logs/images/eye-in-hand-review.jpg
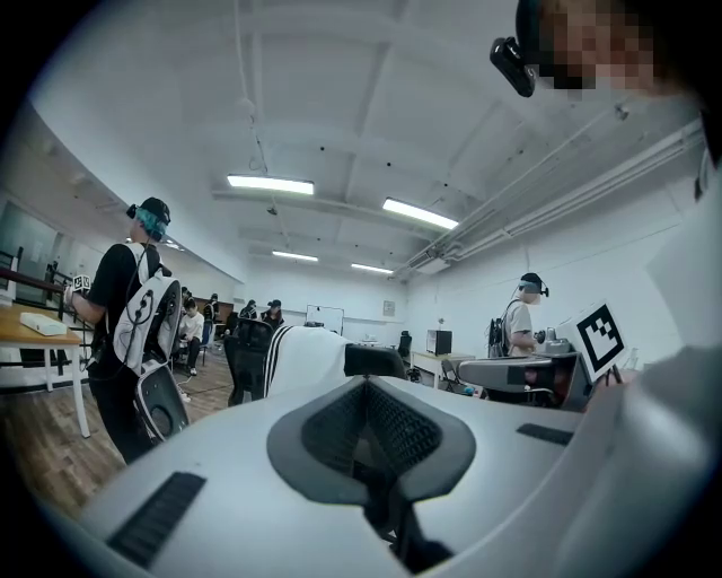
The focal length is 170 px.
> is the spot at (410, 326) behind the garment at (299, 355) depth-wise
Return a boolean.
True
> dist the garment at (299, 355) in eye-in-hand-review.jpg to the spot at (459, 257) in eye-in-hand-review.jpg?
4.17 meters
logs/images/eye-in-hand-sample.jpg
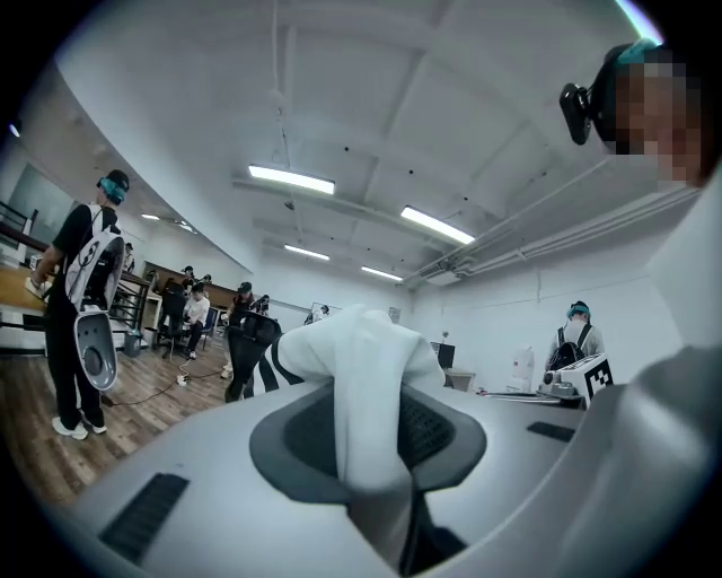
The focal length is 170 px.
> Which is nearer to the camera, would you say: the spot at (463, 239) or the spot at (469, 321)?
The spot at (463, 239)
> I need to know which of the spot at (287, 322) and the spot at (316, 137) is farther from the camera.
The spot at (287, 322)
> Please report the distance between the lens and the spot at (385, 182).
2.79 meters
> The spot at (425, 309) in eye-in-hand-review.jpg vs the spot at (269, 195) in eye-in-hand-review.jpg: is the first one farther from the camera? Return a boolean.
True
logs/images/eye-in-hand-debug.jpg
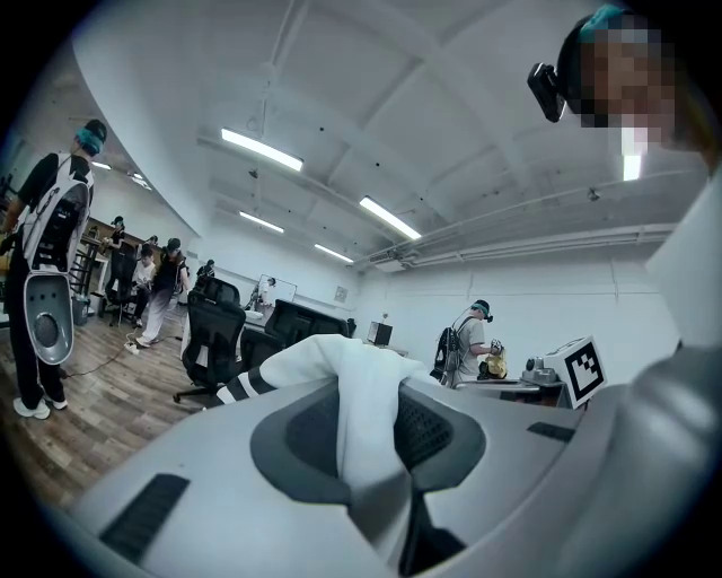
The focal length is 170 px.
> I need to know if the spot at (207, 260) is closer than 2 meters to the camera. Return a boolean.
False
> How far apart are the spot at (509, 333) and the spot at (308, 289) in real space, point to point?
5.64 meters
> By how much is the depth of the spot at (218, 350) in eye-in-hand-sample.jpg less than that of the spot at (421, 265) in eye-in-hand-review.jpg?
1.58 meters
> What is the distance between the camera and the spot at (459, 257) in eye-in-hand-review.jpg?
3.63 meters
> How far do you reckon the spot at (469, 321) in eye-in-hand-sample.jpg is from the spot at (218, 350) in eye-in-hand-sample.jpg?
5.77 meters
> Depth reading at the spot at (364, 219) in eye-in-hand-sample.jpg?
3.58 meters
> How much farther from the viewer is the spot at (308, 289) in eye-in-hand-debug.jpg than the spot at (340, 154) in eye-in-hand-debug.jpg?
3.23 meters
